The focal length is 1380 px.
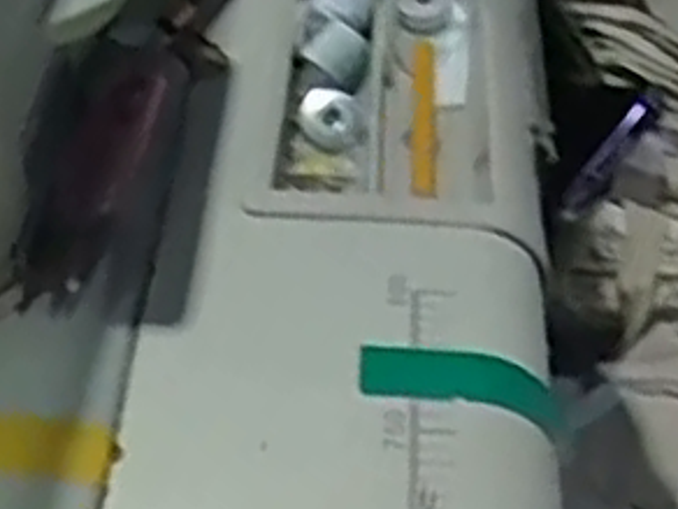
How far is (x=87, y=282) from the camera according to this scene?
1.273ft

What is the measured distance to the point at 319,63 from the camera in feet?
1.560

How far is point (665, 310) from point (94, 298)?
555 mm

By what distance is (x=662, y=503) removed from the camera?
2.343 feet

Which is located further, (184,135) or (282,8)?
(282,8)

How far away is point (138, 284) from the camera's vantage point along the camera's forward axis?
395 millimetres

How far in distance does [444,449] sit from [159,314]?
89 mm

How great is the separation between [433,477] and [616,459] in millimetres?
397

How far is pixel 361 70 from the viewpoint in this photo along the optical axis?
1.563 ft

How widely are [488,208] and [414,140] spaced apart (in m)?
0.055

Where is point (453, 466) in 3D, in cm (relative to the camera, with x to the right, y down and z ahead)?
(3.0, 5.4, 35.6)

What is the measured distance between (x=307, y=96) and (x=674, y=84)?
1.529 ft

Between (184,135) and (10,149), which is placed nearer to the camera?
(10,149)

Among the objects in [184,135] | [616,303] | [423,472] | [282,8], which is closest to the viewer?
[423,472]

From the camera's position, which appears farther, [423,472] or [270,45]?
[270,45]

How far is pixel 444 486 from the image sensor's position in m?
0.351

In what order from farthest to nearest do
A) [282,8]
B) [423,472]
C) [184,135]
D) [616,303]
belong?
[616,303] > [282,8] > [184,135] > [423,472]

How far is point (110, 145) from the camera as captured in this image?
0.408m

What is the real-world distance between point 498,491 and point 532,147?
142mm

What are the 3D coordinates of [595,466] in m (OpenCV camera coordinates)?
(0.135, 0.111, 0.727)

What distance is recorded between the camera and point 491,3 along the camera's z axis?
19.66 inches

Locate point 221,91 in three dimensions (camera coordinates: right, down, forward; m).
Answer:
(-0.039, -0.055, 0.465)

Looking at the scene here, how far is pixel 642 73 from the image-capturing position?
88.1 centimetres
